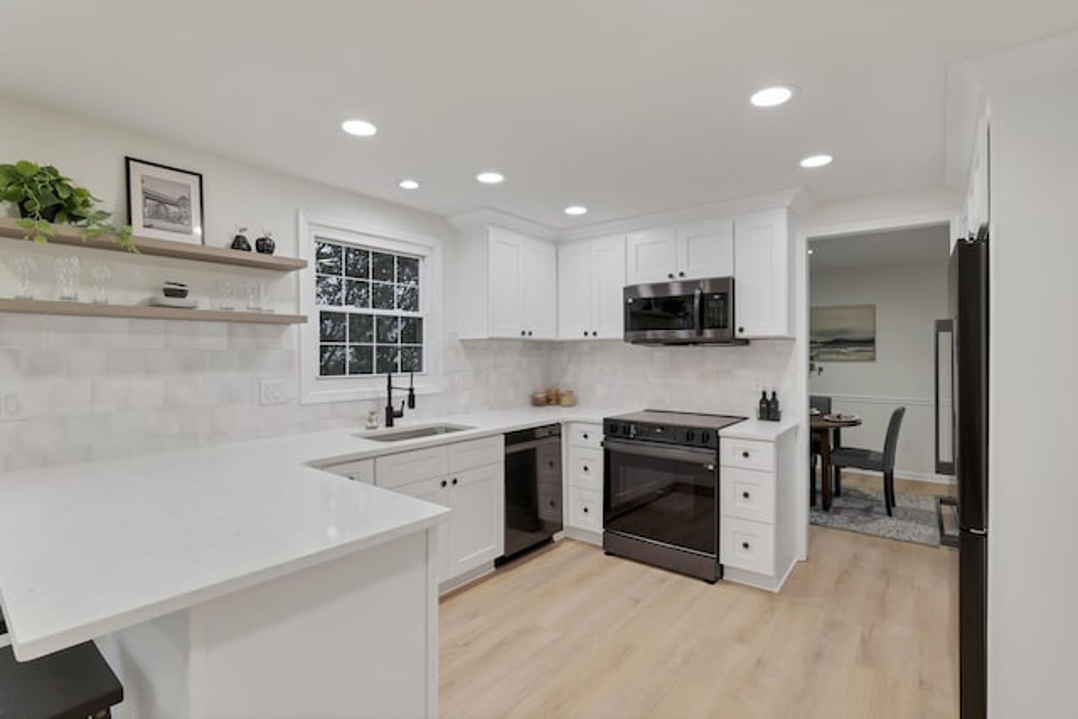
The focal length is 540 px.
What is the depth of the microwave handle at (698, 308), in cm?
360.4
